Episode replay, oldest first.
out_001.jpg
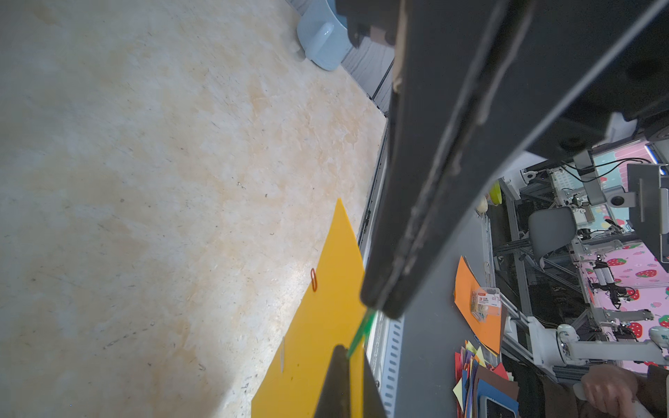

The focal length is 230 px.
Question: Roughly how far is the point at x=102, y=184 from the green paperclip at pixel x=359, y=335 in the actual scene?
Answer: Approximately 27 centimeters.

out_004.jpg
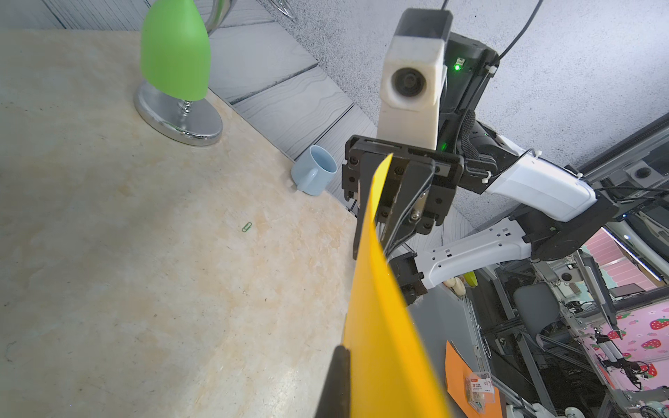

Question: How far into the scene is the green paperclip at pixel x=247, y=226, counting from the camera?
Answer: Its depth is about 44 centimeters.

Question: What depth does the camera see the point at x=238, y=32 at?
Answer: 58 centimeters from the camera.

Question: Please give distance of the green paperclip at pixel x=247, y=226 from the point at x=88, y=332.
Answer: It's about 24 centimeters.

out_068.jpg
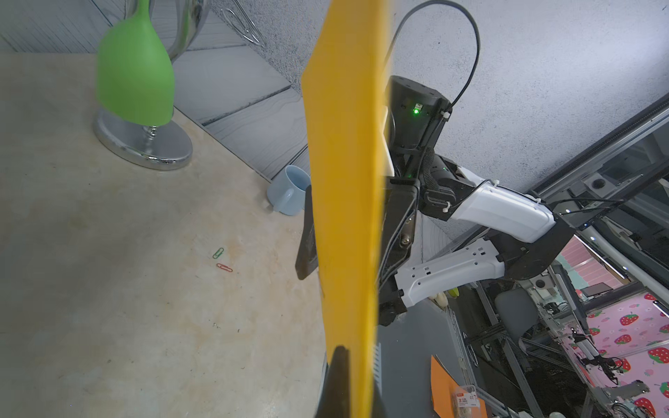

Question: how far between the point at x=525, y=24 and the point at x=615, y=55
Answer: Roughly 21 centimeters in a straight line.

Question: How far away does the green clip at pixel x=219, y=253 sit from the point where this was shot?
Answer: Its depth is about 42 centimeters.

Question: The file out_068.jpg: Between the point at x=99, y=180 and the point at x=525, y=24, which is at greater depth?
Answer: The point at x=525, y=24 is further away.

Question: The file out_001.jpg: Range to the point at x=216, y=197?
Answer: About 28 centimeters.

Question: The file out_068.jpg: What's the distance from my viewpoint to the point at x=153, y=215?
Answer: Roughly 38 centimeters.

